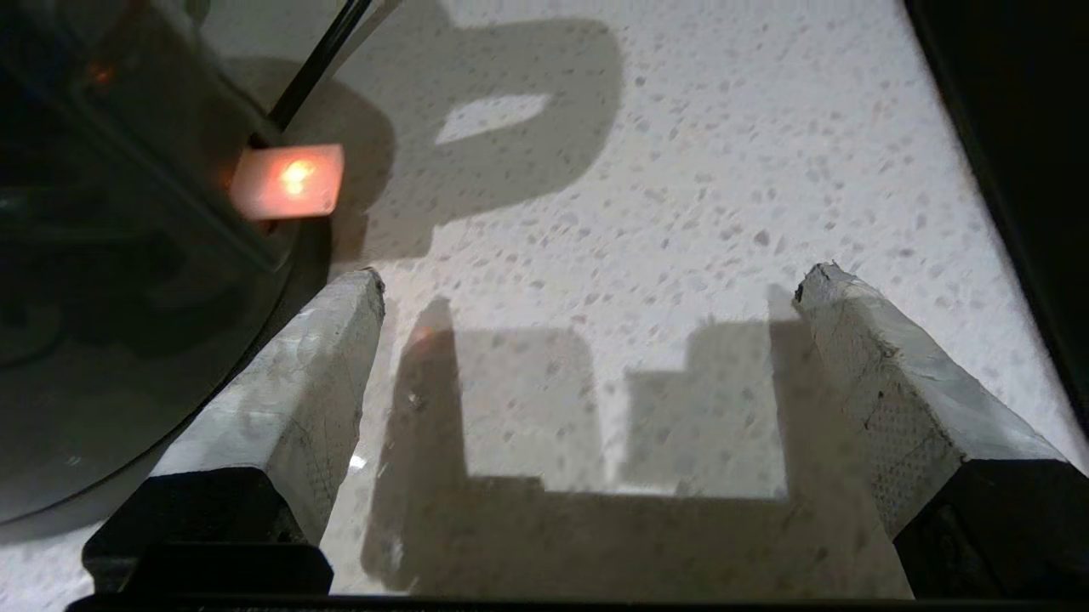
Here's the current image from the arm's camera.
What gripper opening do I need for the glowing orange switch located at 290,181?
~1.6 cm
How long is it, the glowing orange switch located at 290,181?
~2.5 cm
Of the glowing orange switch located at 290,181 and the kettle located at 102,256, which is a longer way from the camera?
the glowing orange switch
